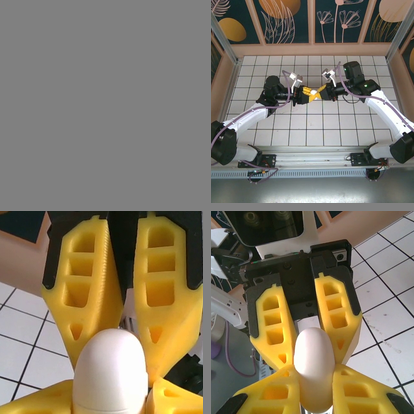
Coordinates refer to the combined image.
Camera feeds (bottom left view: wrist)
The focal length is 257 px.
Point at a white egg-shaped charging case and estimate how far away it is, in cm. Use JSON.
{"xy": [110, 370], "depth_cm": 6.8}
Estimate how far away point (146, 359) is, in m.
0.09
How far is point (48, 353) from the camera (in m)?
0.52
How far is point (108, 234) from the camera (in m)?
0.12
